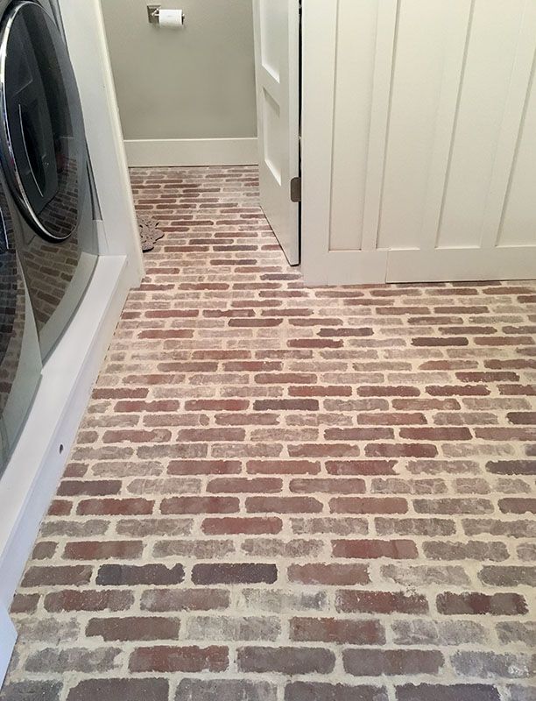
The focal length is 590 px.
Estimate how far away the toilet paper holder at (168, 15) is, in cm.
285.5
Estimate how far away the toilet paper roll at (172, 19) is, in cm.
280.3
